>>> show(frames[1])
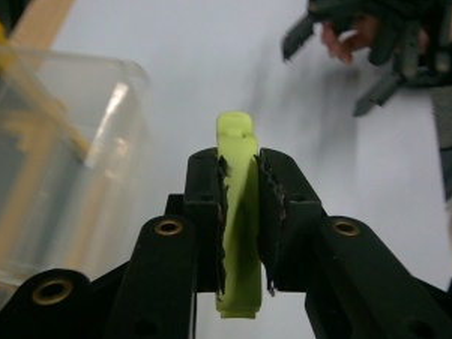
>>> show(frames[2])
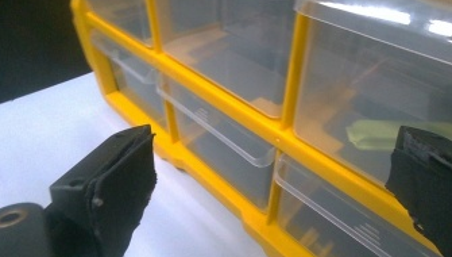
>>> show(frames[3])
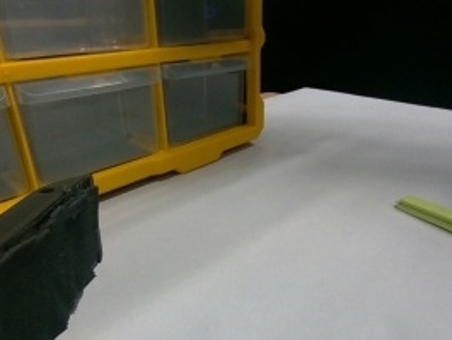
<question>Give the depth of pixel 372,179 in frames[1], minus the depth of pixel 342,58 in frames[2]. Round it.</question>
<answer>9 inches</answer>
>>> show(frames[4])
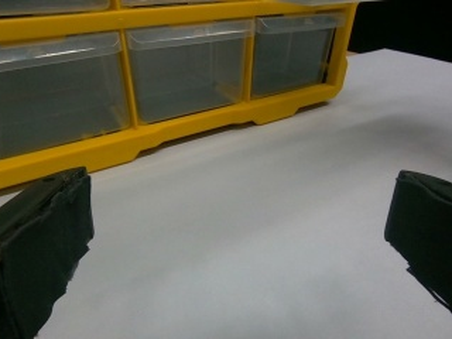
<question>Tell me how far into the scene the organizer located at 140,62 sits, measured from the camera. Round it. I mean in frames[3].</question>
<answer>12 inches</answer>
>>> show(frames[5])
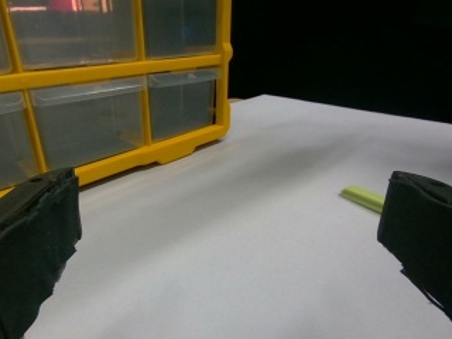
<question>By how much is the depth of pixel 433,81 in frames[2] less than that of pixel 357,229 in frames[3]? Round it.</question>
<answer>7 inches</answer>
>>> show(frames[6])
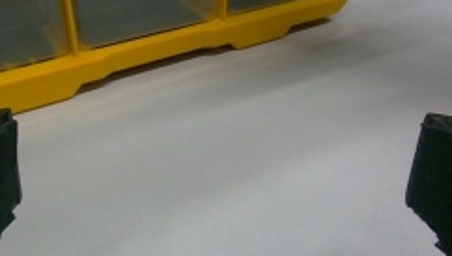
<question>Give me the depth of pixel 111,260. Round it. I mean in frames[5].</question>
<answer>9 inches</answer>
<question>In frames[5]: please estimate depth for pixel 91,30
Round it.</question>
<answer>11 inches</answer>
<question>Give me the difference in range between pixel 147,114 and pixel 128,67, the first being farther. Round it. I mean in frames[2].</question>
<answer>2 inches</answer>
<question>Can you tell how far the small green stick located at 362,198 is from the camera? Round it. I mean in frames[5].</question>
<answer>12 inches</answer>
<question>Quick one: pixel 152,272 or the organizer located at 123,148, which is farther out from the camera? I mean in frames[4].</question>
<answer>The organizer located at 123,148</answer>
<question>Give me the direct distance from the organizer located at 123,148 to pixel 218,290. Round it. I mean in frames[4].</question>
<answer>6 inches</answer>
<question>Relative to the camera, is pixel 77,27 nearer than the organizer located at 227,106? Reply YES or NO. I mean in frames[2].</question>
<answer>NO</answer>
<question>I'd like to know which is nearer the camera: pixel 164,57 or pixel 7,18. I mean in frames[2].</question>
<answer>Pixel 164,57</answer>
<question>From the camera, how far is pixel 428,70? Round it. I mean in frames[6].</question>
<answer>13 inches</answer>
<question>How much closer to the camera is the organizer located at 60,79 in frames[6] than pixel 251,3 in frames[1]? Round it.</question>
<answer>8 inches</answer>
